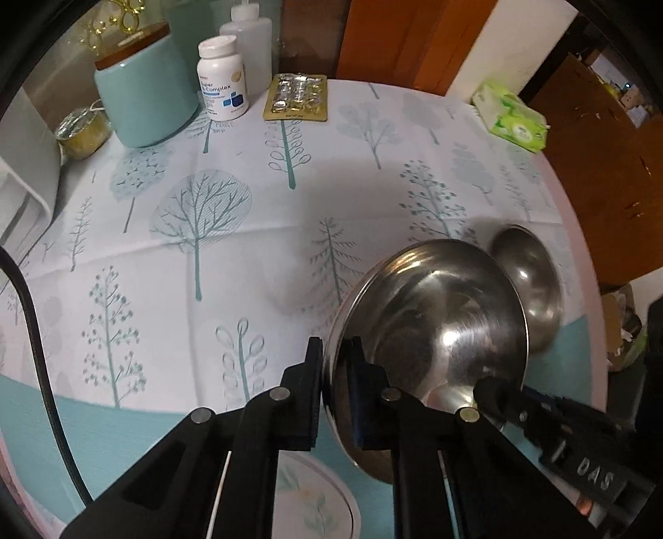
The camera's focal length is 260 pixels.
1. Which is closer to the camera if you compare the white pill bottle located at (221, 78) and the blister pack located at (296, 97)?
the white pill bottle
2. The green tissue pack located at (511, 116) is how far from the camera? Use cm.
about 26.8 cm
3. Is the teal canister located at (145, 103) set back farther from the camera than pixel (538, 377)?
nope
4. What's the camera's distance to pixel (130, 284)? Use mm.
about 172 mm
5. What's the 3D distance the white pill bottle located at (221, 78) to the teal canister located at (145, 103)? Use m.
about 0.084 m
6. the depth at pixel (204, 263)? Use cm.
about 18.7 cm
